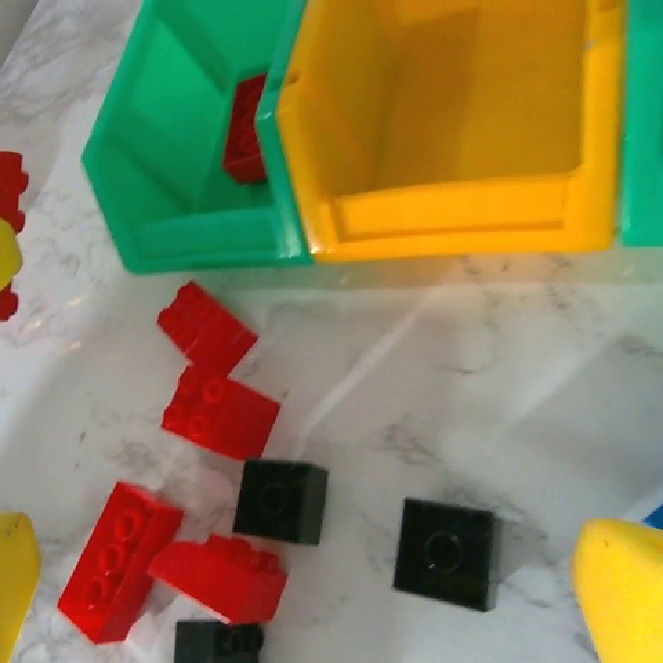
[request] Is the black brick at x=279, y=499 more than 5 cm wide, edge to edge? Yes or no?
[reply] No.
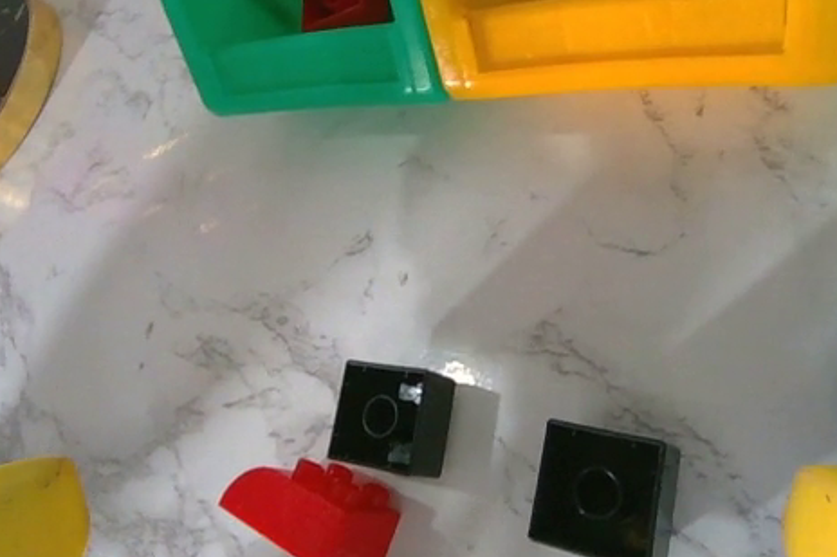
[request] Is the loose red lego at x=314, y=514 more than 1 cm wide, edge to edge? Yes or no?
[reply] Yes.
